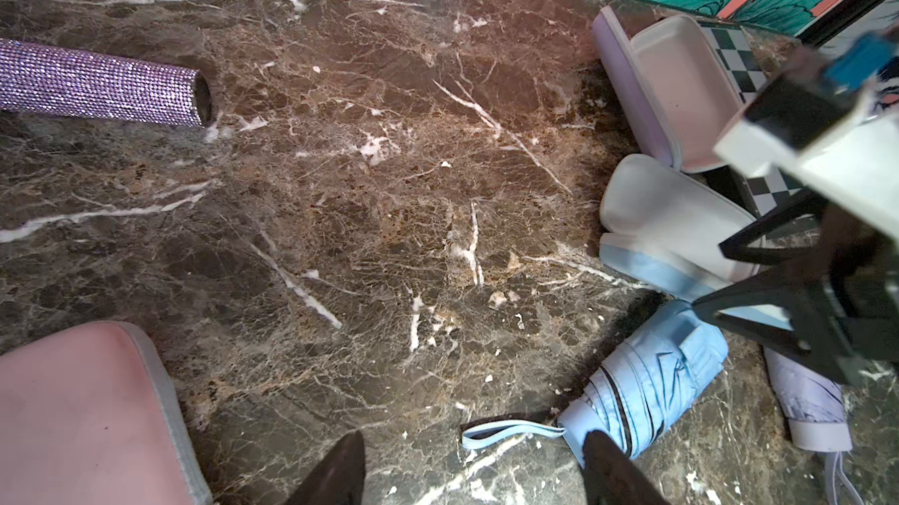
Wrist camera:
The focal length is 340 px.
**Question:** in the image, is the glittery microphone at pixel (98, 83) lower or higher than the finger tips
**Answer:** higher

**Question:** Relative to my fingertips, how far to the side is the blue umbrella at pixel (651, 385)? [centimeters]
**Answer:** right: 14.1

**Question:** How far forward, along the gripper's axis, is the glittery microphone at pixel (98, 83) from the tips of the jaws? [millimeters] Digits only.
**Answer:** 172

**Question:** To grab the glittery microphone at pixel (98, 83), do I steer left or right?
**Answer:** left

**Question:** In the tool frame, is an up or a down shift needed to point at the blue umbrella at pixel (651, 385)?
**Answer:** down

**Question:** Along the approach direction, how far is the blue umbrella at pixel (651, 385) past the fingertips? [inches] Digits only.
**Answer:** 4.9

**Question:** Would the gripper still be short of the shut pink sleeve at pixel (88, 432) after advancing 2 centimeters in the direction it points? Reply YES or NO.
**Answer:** YES

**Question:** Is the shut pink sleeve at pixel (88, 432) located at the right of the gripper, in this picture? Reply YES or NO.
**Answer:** NO

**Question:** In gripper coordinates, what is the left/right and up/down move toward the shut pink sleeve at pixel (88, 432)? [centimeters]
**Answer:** left: 18.0 and down: 5.3

